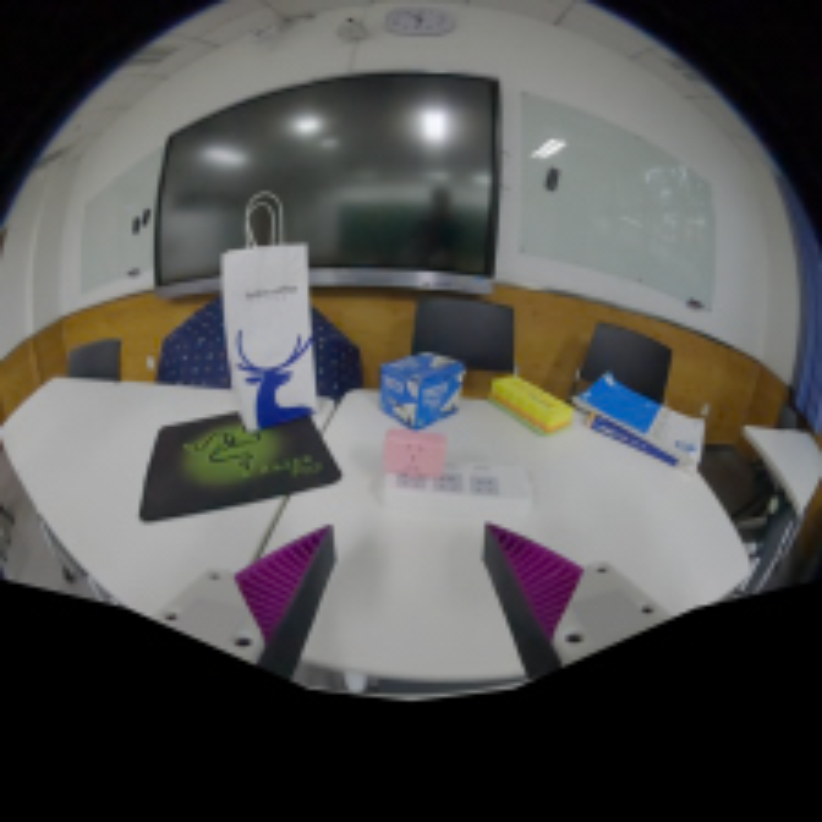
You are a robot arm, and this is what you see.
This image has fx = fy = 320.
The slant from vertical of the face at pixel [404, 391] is 1 deg.
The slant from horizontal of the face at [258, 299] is 86 deg.
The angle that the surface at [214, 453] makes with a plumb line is 89 deg.
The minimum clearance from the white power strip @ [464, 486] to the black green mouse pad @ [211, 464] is 76 millimetres.
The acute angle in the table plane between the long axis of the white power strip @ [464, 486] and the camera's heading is 89 deg.
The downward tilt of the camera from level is 29 deg.
